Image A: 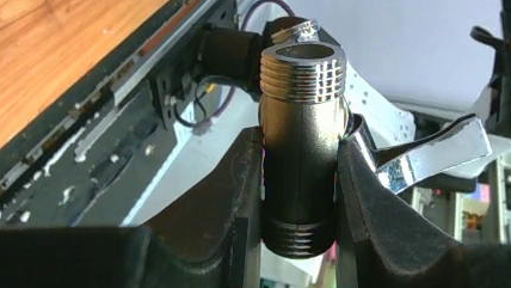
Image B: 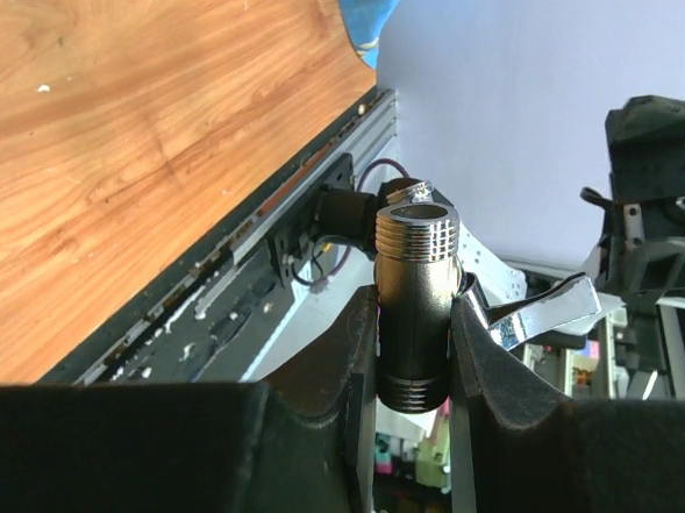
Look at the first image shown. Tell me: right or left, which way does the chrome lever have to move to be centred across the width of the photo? Left.
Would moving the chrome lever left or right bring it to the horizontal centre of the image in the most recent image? Left.
